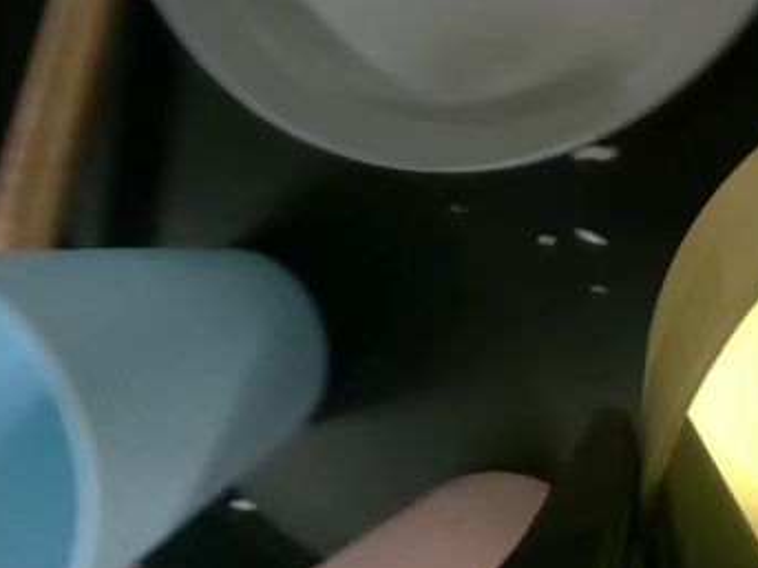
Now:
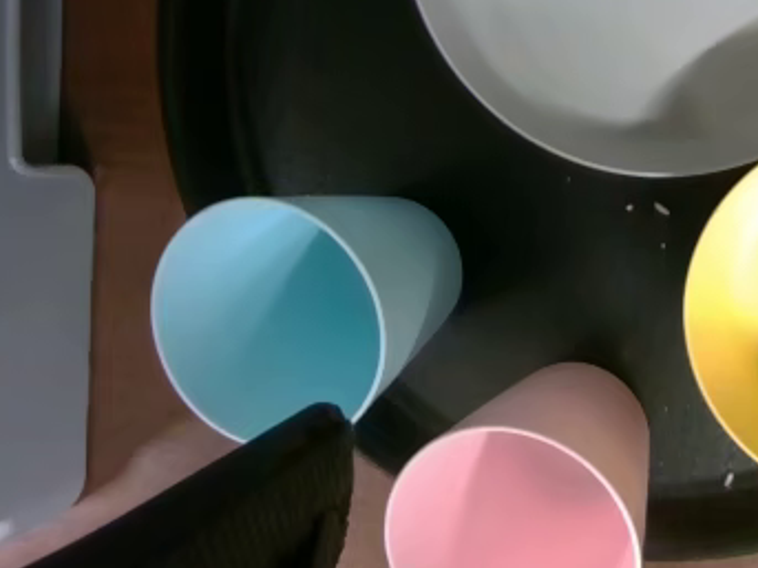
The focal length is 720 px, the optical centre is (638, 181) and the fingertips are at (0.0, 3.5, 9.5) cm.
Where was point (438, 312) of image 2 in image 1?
[262, 428]
